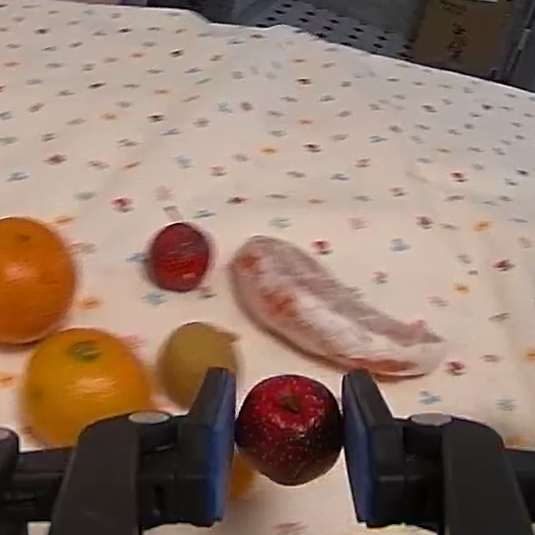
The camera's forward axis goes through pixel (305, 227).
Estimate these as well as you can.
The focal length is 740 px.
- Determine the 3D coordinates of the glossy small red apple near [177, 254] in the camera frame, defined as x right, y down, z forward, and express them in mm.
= -43, 15, 273
